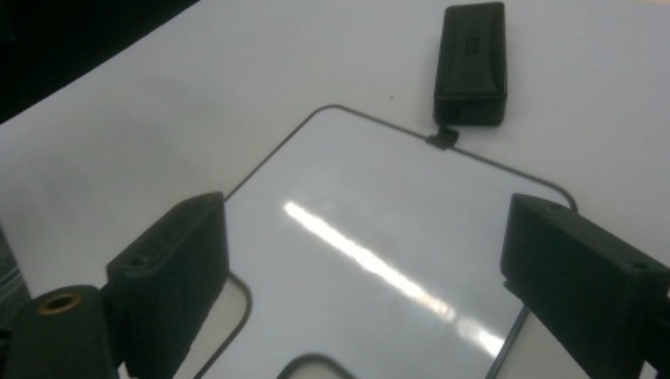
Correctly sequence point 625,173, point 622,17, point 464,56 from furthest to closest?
point 622,17, point 464,56, point 625,173

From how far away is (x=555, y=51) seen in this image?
305 mm

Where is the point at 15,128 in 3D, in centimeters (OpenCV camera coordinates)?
(-36.7, -7.0, 41.1)

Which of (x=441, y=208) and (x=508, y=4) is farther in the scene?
(x=508, y=4)

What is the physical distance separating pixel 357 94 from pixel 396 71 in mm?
43

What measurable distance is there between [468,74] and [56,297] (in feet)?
0.895

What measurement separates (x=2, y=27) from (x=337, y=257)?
0.808 ft

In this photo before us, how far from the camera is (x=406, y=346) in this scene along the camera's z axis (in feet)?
0.618

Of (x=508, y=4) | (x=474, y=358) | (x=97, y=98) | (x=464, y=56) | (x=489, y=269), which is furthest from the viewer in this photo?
(x=97, y=98)

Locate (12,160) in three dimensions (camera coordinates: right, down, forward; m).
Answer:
(-0.337, -0.031, 0.374)

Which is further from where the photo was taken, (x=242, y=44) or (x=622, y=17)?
(x=242, y=44)

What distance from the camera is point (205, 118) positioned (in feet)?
1.143

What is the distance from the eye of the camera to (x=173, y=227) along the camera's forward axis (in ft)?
0.251

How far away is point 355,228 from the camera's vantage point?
0.776ft

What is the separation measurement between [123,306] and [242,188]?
218mm

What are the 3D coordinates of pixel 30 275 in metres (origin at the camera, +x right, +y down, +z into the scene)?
(-0.231, 0.066, 0.273)

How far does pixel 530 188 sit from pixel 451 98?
8.3 centimetres

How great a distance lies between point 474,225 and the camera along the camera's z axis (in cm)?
22.1

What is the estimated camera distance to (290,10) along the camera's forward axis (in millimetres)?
441

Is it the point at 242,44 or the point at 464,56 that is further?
the point at 242,44

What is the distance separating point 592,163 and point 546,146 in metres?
0.028

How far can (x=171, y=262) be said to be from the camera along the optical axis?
0.068 m

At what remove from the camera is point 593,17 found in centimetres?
32.1
